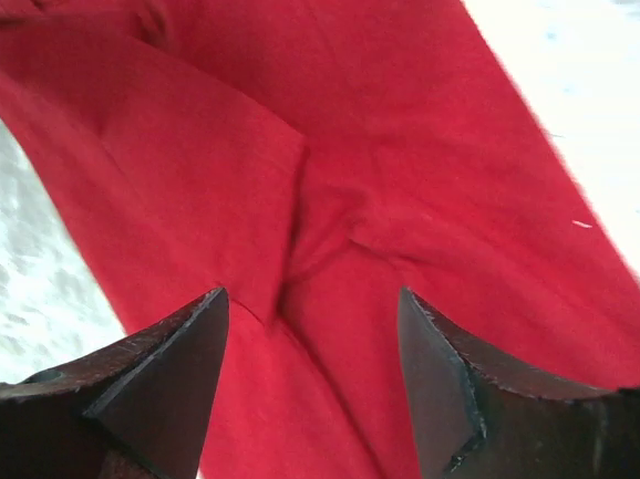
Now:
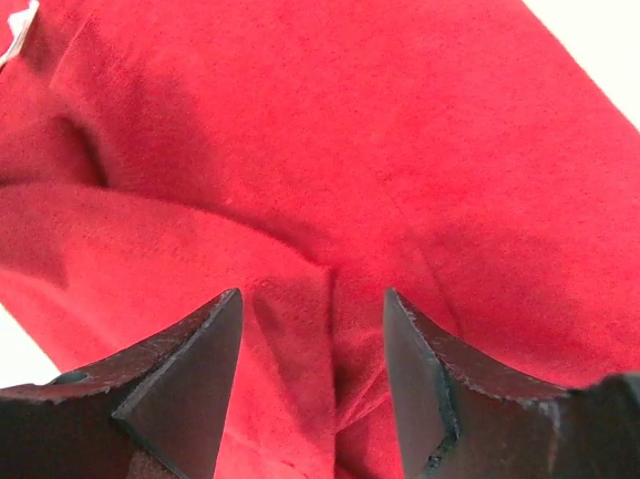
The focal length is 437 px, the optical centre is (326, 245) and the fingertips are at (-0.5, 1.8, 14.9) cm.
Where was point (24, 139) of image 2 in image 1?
[109, 16]
